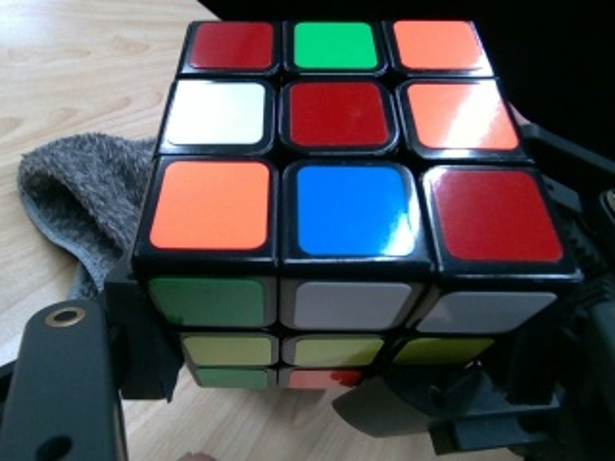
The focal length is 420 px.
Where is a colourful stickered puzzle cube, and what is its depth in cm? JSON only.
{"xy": [352, 248], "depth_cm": 6.0}
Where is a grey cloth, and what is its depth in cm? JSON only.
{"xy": [83, 177], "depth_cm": 18.7}
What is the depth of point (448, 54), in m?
0.081
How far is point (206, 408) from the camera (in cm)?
17.7
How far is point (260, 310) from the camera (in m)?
0.069
